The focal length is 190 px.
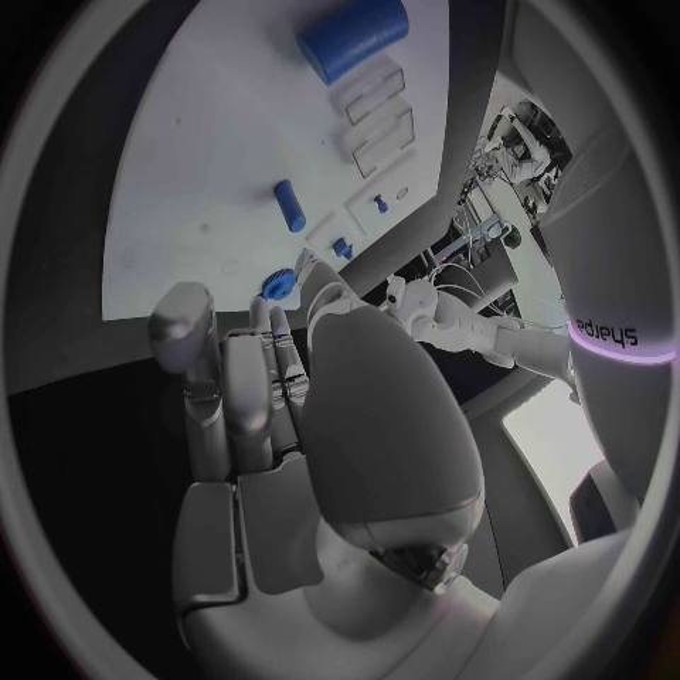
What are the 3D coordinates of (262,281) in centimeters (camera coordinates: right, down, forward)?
(-10.7, -6.9, 26.6)

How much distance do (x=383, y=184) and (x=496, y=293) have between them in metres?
1.557

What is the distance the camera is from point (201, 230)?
0.124 metres

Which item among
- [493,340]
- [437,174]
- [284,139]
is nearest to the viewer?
[284,139]

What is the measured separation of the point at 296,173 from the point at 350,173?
73 mm

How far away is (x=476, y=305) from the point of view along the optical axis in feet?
4.056

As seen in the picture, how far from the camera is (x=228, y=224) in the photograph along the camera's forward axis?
140mm

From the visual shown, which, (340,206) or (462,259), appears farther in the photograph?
(462,259)

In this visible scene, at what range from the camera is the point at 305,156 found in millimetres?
134

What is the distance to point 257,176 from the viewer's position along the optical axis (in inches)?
4.65

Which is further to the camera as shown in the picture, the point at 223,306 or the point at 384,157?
the point at 223,306

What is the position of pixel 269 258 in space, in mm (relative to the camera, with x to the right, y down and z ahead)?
(-85, -84, 231)

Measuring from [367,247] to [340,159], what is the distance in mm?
235

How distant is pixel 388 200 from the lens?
25.2 centimetres

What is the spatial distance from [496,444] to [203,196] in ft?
9.917

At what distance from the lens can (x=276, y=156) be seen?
0.114 meters

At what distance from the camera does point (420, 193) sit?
0.280 m

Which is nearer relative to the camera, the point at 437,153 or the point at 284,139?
the point at 284,139

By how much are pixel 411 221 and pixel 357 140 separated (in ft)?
0.995

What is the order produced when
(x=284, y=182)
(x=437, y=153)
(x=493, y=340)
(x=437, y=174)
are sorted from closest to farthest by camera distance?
1. (x=284, y=182)
2. (x=437, y=153)
3. (x=437, y=174)
4. (x=493, y=340)

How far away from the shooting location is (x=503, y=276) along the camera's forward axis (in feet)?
3.654

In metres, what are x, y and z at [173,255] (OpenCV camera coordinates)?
(-0.147, -0.061, 0.130)

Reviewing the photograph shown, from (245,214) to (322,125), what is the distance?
0.089 meters
